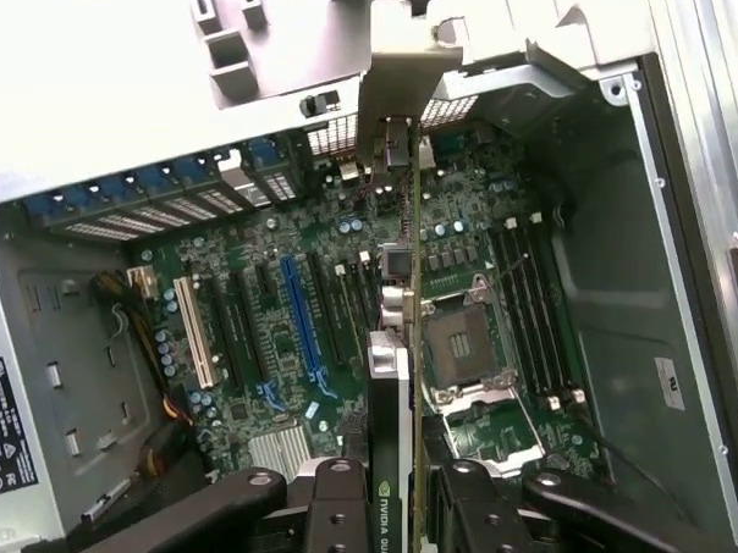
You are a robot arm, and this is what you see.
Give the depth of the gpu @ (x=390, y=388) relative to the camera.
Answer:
around 0.130 m
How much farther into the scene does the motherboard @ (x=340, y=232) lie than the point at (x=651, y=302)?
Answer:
around 0.106 m
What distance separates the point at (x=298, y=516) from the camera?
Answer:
around 0.095 m
